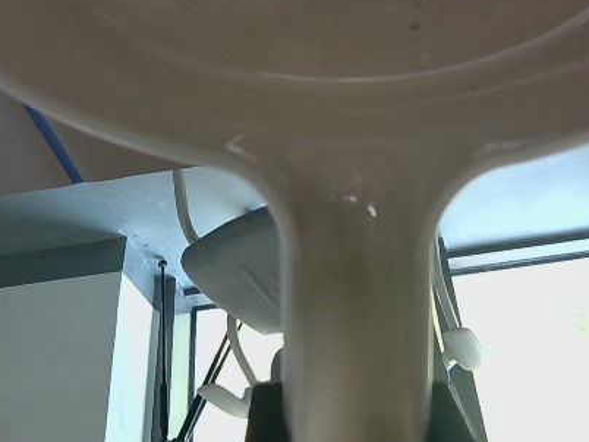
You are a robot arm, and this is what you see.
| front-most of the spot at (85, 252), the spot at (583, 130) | the spot at (583, 130) |
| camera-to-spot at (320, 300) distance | 0.14 meters |
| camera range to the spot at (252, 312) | 1.43 meters |
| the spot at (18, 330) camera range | 1.82 meters |
